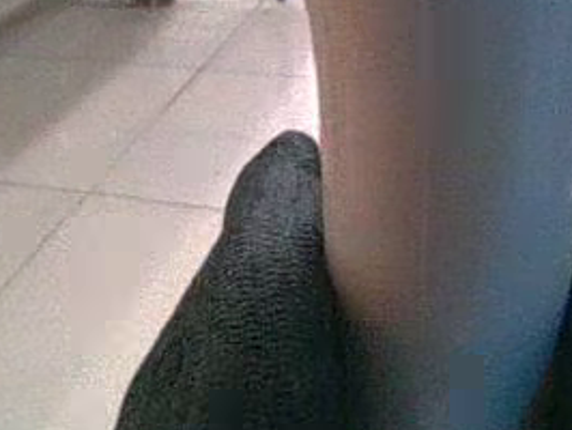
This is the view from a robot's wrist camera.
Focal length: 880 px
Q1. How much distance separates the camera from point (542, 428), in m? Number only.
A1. 0.073

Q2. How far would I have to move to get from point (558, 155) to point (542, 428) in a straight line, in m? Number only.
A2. 0.027

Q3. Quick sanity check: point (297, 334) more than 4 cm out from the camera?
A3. Yes

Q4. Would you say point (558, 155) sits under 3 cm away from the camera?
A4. No

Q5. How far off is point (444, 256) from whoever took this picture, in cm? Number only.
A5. 6.0

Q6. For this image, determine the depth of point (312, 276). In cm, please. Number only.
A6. 6.7

